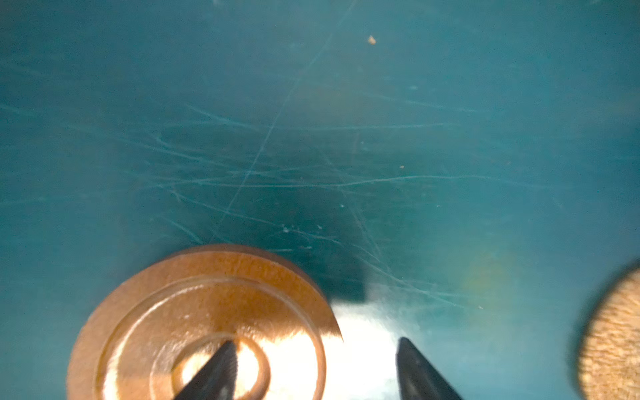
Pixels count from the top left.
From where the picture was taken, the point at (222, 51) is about 8.4 cm away.
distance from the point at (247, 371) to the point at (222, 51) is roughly 12.3 cm
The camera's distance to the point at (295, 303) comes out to 9.6 cm.
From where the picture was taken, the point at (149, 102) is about 8.3 cm away.
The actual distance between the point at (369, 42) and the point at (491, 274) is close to 12.1 cm.
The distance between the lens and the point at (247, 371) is 10.0 cm.
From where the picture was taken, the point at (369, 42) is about 9.2 cm away.
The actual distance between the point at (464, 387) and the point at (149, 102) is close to 20.2 cm.
